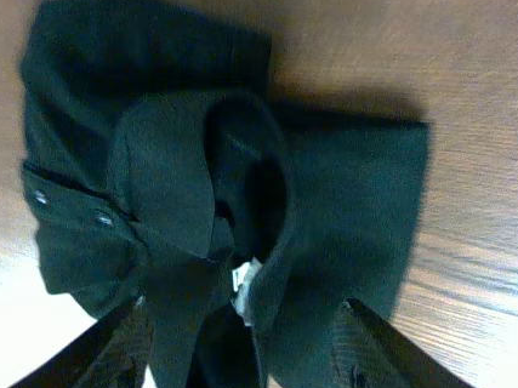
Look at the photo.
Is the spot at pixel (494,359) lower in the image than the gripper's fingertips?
Yes.
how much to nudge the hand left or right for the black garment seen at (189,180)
Left: 2.5cm.
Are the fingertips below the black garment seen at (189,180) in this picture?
Yes.
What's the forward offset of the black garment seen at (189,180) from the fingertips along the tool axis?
10.0cm.
